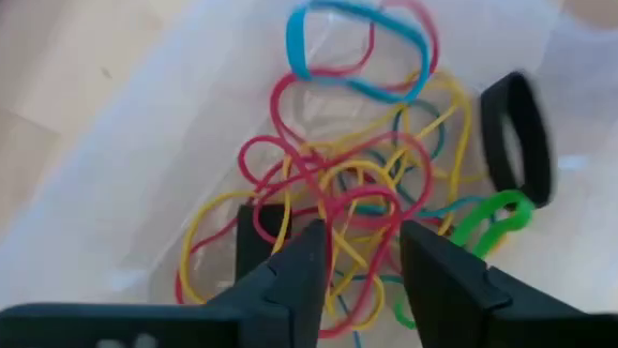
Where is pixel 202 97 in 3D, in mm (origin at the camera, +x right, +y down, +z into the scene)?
(-46, -33, 154)

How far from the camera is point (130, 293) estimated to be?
14.5 centimetres

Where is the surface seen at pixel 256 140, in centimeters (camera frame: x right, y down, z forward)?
(-2.3, -1.5, 15.3)

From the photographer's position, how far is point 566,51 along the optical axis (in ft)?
0.54

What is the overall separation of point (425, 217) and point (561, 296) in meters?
0.08

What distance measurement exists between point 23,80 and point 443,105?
0.18 meters

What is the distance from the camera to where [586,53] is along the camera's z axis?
0.17 meters

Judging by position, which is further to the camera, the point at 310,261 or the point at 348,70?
the point at 348,70

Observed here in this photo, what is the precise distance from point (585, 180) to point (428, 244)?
0.422 ft

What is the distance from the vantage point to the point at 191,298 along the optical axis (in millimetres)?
142

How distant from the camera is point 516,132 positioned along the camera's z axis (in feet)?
0.50

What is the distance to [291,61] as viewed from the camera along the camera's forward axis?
149 millimetres

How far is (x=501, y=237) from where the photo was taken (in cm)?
14.0

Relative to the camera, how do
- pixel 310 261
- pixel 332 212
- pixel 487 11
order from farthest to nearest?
pixel 487 11
pixel 332 212
pixel 310 261

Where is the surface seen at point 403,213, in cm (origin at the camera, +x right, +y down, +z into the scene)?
(4.1, 1.7, 14.9)

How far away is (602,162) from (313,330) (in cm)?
16.8

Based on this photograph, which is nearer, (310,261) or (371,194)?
(310,261)

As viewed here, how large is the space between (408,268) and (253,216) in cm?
6.4

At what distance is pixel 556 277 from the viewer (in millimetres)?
155

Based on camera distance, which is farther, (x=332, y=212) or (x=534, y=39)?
(x=534, y=39)

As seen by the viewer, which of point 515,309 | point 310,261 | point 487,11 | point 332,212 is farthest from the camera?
point 487,11

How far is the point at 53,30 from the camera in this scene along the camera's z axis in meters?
0.15

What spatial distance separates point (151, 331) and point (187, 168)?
12.1cm
